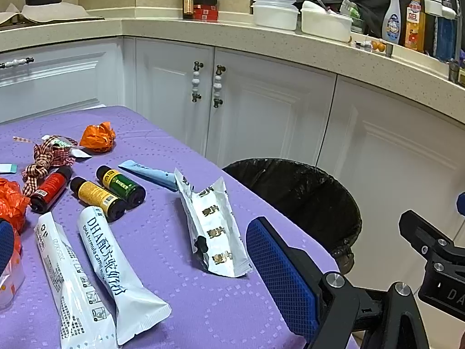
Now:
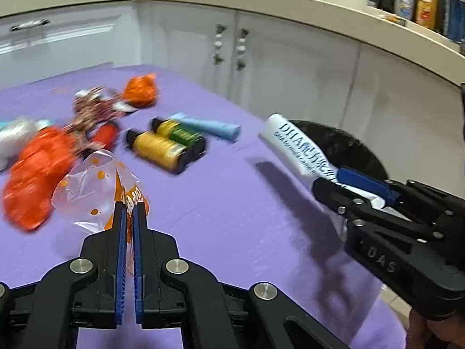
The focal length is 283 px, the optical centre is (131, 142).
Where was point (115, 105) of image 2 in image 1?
[71, 152]
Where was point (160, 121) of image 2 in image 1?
[106, 170]
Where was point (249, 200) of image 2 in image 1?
[174, 250]
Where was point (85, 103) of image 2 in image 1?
[42, 149]
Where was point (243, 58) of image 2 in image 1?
[220, 95]
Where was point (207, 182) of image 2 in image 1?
[138, 230]
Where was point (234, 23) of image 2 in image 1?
[212, 60]
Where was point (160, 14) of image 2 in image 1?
[143, 51]
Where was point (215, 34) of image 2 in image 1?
[193, 71]
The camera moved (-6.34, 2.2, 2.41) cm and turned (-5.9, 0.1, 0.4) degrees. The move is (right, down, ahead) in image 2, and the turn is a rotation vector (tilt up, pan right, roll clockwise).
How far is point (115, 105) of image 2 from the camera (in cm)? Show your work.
Match in image 1: (71, 152)
Lens distortion: small
With the camera's turn undone = (71, 152) rotated by (5.9, -0.1, -0.4) degrees = (70, 123)
Disparity in x = 70 − 115 = -45 px
Pixels from centre = 70 − 131 = -61 px
Depth = (focal length × move right − pixels from centre × move ahead) / disparity = (283 × (-6.34) − (-61) × 2.41) / (-45) = (-1794.22 − (-147.01)) / (-45) = -1647.21 / (-45) = 36.6 cm
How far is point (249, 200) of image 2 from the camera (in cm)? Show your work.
Match in image 1: (174, 250)
Lens distortion: too large to triangulate
Depth by eye ≈ 22.9 cm
